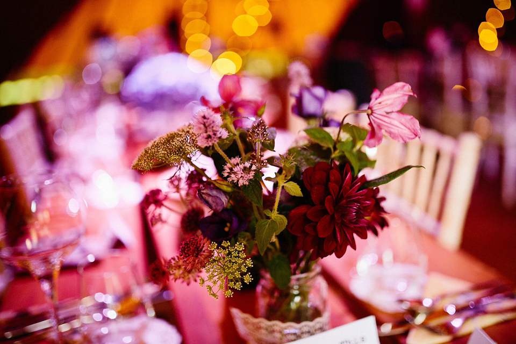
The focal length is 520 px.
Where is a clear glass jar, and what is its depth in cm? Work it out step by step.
Location: (293, 298)
Edge pixels: (256, 303), (327, 292)
Span in pixels = sqrt((327 - 256)^2 + (303 - 292)^2) = 72 px
Physical span: about 8.6 cm
Depth = focal length * physical span / span in pixels = 520 * 8.6 / 72 = 62.1 cm
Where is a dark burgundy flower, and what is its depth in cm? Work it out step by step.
Location: (334, 211)
Edge pixels: (312, 258), (362, 176)
Span in pixels = sqrt((362 - 312)^2 + (258 - 176)^2) = 96 px
Physical span: about 9.6 cm
Depth = focal length * physical span / span in pixels = 520 * 9.6 / 96 = 52.0 cm
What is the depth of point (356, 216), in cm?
51.5
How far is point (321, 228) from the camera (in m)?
0.500
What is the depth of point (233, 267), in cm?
49.5
